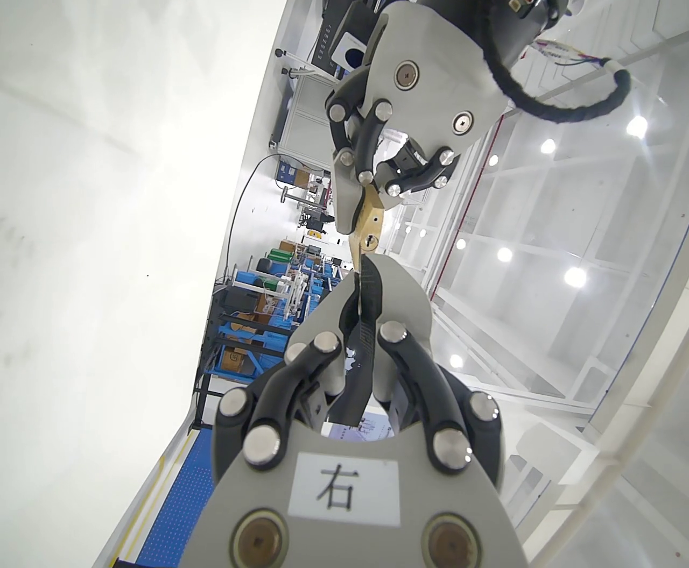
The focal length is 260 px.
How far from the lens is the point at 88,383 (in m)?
0.222

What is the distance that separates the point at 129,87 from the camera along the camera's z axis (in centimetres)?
17.6

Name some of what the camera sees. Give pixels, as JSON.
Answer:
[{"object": "key", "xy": [360, 309]}]

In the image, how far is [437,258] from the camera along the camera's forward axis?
199.92 inches

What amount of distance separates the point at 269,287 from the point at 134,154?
11.189ft

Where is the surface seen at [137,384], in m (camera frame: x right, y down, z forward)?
(-0.280, 0.147, 0.314)

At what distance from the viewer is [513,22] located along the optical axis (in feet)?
0.335

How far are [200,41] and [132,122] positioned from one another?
0.117 m

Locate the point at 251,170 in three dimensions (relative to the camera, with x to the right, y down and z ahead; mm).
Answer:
(-1011, -1036, 2573)

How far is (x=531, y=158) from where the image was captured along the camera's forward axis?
3749 mm

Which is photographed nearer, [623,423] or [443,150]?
[443,150]

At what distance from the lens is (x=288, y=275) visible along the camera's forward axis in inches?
165.96

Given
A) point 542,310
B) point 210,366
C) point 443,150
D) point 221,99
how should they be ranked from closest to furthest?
point 443,150, point 221,99, point 210,366, point 542,310

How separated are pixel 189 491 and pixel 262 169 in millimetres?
3486

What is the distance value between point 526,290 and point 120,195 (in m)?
4.086

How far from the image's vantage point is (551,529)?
84.30 inches

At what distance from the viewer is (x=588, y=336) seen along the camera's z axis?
2.534 m

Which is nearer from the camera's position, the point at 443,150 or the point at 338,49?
the point at 443,150
